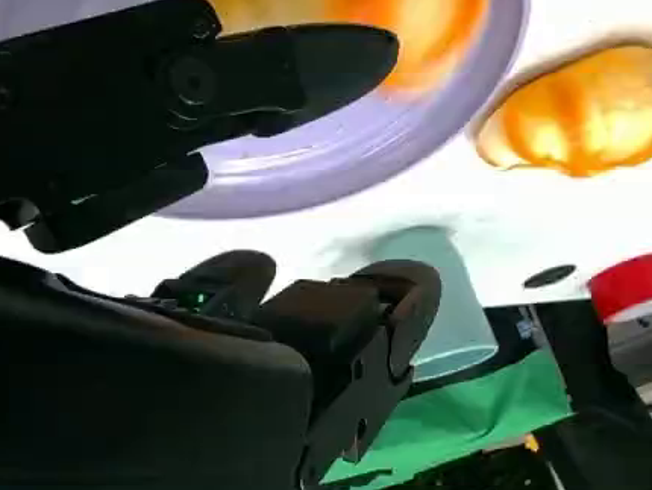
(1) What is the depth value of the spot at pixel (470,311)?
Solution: 40.9 cm
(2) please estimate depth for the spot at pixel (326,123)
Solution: 27.9 cm
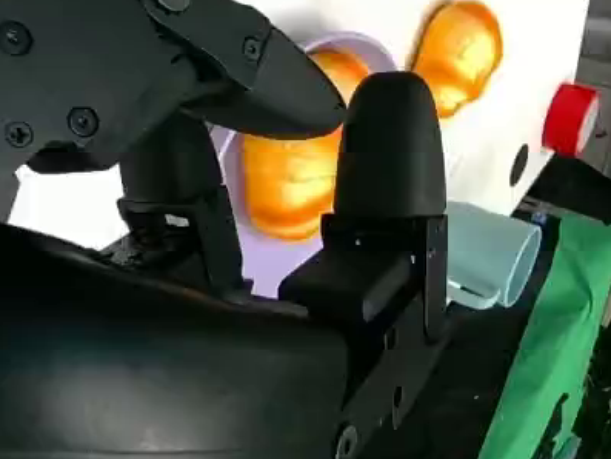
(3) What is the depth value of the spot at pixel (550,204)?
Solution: 132.9 cm
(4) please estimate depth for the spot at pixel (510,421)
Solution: 92.9 cm
